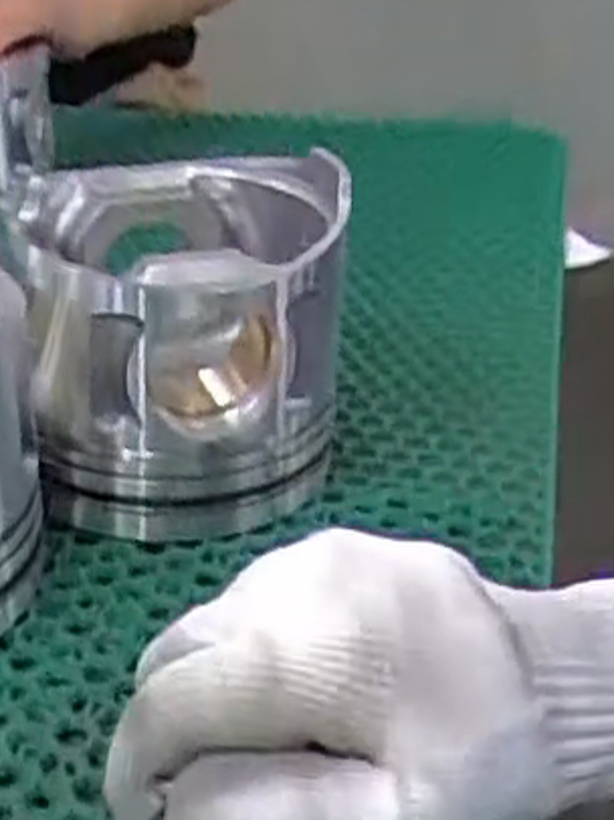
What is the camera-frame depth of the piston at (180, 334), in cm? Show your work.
Opposite edges: (175, 161), (175, 541)
True size parallel to the image plane ≈ 12.5 cm
Size in the image = 541 - 161 = 380 px
Focal length ≈ 1350 px
Distance = focal length · true size / size in the image = 1350 · 12.5 / 380 = 44.4 cm
